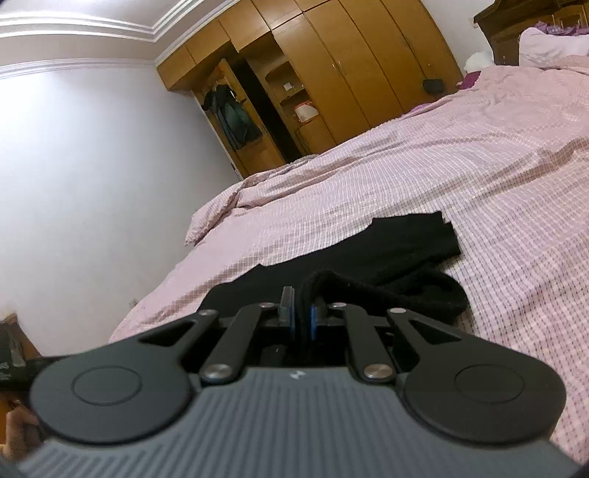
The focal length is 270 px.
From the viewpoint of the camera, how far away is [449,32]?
1885 millimetres

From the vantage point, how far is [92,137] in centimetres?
173.0

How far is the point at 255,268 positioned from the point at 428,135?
716 millimetres

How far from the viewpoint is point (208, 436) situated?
0.036 metres

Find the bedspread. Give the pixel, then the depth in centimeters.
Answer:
(479, 147), 52.5 centimeters

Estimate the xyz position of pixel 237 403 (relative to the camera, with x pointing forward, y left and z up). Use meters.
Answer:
(0.046, 0.012, -0.035)

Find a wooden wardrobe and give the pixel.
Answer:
[350,74]

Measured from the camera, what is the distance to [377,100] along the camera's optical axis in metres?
2.551

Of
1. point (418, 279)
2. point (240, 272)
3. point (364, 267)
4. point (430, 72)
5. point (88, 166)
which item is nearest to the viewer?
point (418, 279)

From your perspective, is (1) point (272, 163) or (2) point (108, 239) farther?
(1) point (272, 163)

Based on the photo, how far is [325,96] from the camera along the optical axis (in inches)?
104.18

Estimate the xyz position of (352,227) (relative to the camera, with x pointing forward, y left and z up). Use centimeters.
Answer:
(54.8, -10.8, 0.5)

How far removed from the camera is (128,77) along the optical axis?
2.268 m

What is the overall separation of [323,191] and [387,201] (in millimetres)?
373

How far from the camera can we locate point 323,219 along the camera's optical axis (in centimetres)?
63.7

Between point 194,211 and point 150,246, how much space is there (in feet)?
2.491

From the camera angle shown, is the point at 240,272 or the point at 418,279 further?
the point at 240,272

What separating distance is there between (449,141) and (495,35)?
58.46 inches

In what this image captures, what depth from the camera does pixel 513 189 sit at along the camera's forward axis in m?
0.340
